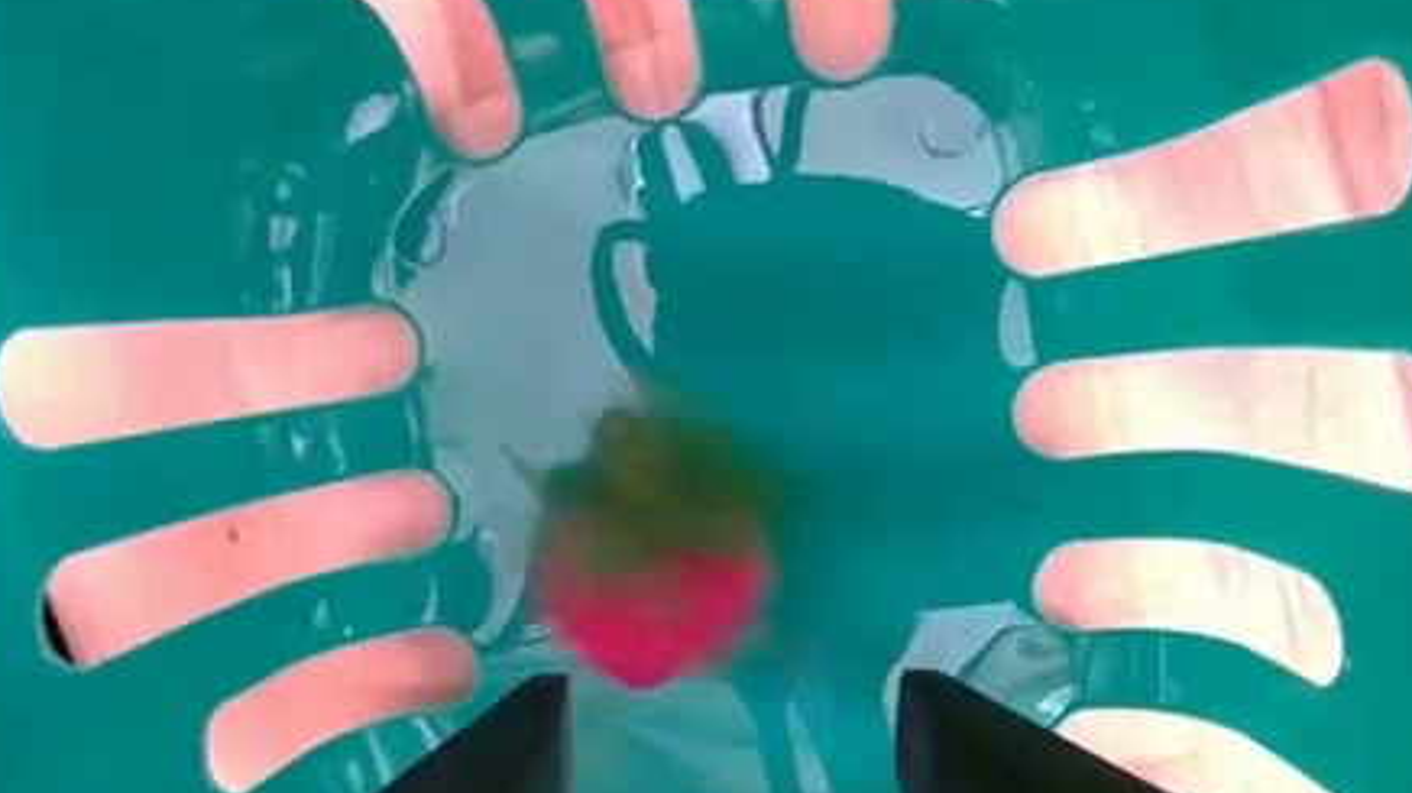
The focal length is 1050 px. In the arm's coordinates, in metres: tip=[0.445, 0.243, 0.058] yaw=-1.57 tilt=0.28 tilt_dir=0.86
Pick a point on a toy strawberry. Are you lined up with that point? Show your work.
Toy strawberry: at (652, 551)
Spot straight below the gripper: (792, 593)
Gap right in the picture ≈ -0.022 m
Gap up in the picture ≈ 0.006 m
Picture right, in the arm's axes = (cos(yaw), sin(yaw)) = (cos(-1.57), sin(-1.57)) = (0.001, -1.000)
Picture up, in the arm's axes = (-sin(yaw), cos(yaw)) = (1.000, 0.001)
Move = gap right × picture right + gap up × picture up = -0.022 × (0.001, -1.000) + 0.006 × (1.000, 0.001) = (0.006, 0.022) m
Goal = tip + move = (0.445, 0.243) + (0.006, 0.022) = (0.451, 0.265) m
Distance to move = √(0.006² + 0.022²) = 0.023 m
Lined up (within 0.02 m)? 0.023 ≥ 0.02, so no
